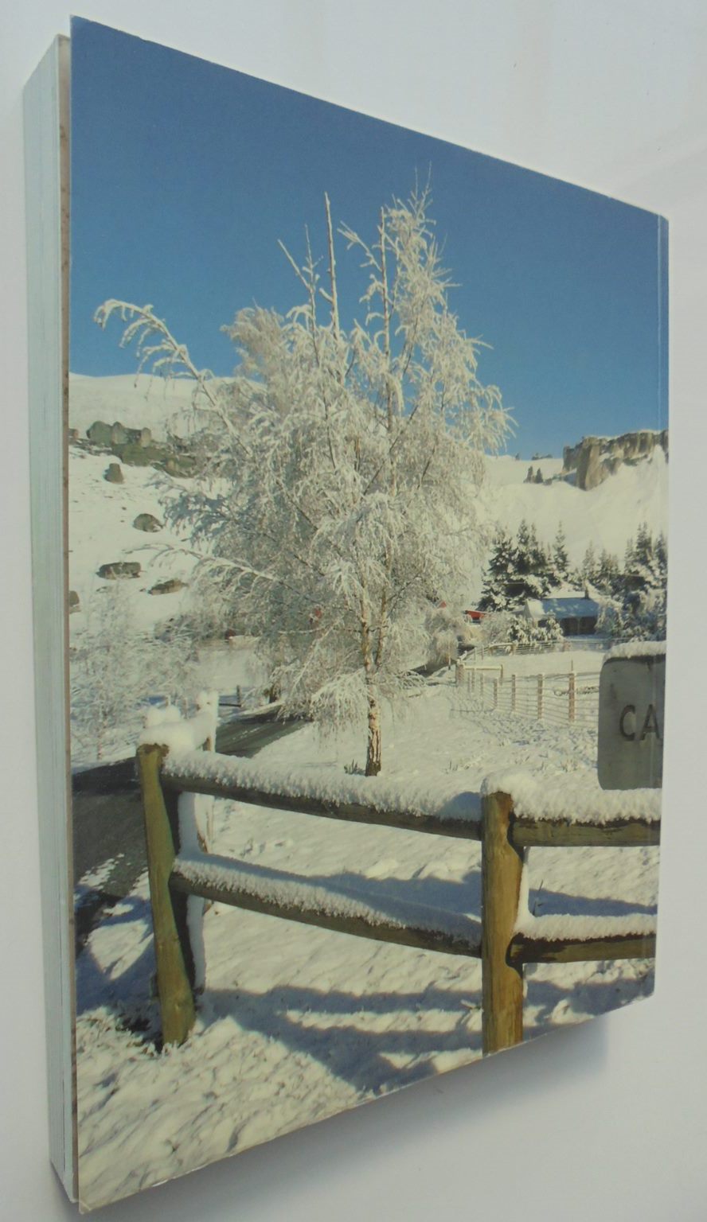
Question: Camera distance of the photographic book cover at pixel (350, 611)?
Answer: around 31.1 centimetres

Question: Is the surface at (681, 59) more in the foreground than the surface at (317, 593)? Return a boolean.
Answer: false

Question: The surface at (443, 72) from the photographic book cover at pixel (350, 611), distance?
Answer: around 14.1 centimetres

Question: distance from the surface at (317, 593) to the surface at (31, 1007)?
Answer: around 10.9 centimetres

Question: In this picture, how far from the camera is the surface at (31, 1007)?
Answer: around 28.5 centimetres

